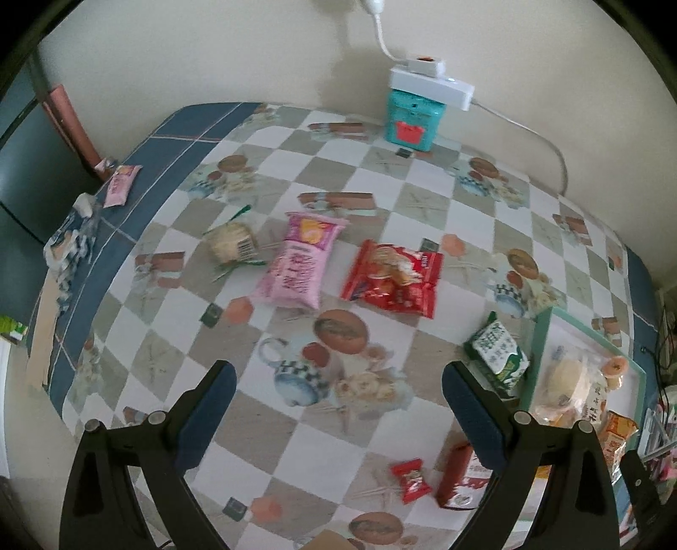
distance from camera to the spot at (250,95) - 409 mm
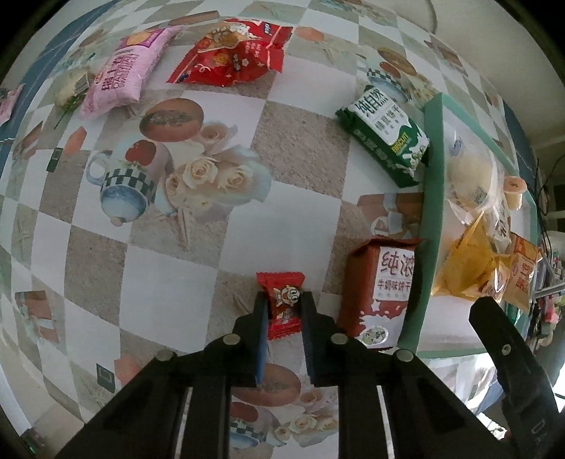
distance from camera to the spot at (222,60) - 109 mm
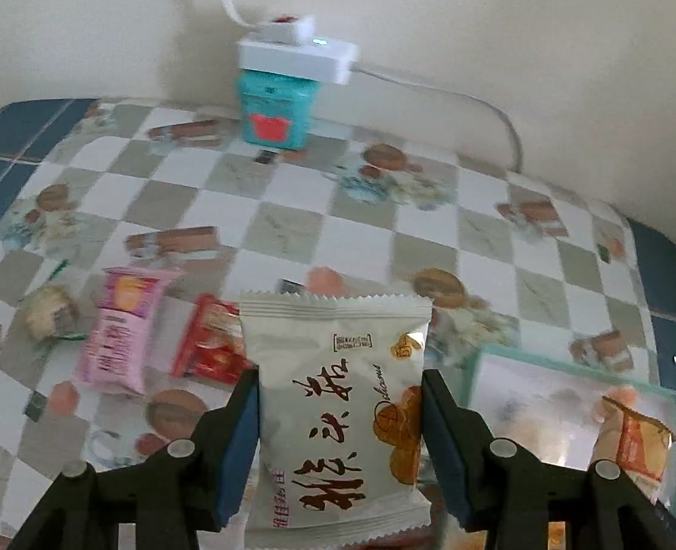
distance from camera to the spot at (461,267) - 341 mm
